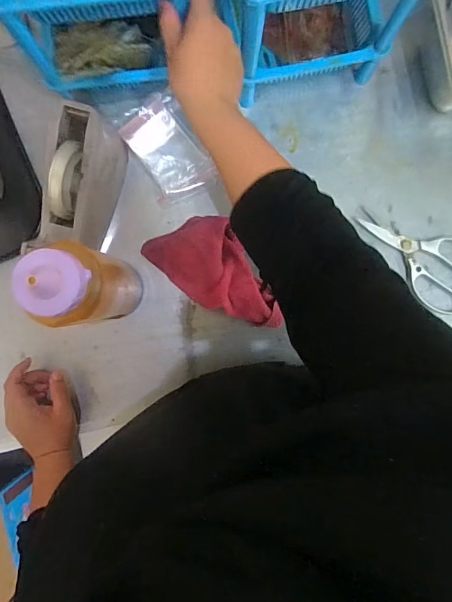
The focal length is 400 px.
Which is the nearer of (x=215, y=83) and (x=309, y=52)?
(x=215, y=83)

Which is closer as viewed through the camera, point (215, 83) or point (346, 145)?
point (215, 83)

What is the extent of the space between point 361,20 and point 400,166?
0.20 m

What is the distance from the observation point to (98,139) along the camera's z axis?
480mm

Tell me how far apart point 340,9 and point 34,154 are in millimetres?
466

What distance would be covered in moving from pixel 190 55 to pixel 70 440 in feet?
1.56

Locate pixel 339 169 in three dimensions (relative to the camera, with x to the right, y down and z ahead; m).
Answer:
(0.158, -0.183, 0.557)

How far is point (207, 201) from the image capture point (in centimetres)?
57.4

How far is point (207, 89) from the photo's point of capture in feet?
1.31

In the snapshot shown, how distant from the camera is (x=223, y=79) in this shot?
398 mm

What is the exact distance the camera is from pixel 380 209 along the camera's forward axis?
566 millimetres

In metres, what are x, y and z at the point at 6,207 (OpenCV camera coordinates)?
(-0.307, -0.131, 0.561)

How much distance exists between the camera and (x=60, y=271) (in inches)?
13.69

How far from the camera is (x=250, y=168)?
16.07 inches

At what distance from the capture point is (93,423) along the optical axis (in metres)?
0.56

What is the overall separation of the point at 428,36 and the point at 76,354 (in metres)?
0.65

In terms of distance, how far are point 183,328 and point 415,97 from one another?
471 mm

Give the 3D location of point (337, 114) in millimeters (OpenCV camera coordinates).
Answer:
(159, -265, 569)

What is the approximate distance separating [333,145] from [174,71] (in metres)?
0.26

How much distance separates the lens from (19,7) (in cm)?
38.2

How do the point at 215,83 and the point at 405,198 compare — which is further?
the point at 405,198
